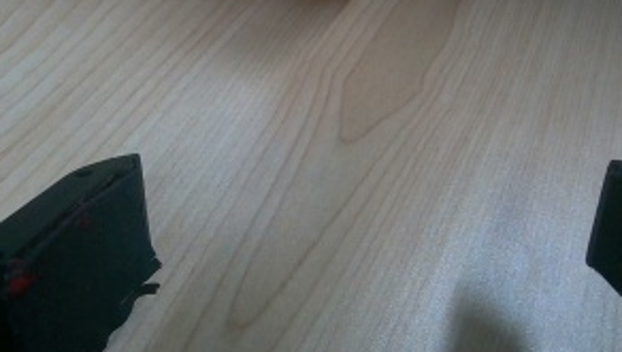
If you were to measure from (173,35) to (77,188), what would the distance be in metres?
0.092

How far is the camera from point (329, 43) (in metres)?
0.152

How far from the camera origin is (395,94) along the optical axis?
0.142 meters

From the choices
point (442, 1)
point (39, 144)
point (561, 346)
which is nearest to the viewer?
point (561, 346)

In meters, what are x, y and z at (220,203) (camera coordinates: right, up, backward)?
(-0.023, -0.007, -0.119)

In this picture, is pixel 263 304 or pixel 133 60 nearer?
pixel 263 304

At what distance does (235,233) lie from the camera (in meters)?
0.115

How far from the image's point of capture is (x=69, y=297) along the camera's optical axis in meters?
0.066

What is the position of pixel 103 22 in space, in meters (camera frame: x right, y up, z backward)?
(-0.069, 0.051, -0.152)

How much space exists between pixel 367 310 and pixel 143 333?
5.0 cm

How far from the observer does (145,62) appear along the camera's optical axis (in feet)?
0.471

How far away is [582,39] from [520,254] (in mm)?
94

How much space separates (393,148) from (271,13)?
6.7 cm

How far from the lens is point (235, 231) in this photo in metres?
0.115

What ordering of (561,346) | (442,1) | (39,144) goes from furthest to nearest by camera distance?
(442,1) → (39,144) → (561,346)

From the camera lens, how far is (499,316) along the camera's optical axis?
0.352 feet

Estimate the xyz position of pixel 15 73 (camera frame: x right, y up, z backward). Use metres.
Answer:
(-0.088, 0.031, -0.139)

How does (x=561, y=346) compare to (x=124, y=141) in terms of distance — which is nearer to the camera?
(x=561, y=346)

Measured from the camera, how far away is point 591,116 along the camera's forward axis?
0.464 feet

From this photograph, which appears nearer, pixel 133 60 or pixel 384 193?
pixel 384 193

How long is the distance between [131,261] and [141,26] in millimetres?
98

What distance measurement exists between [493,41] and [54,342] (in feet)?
0.500

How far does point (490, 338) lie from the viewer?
0.105 meters
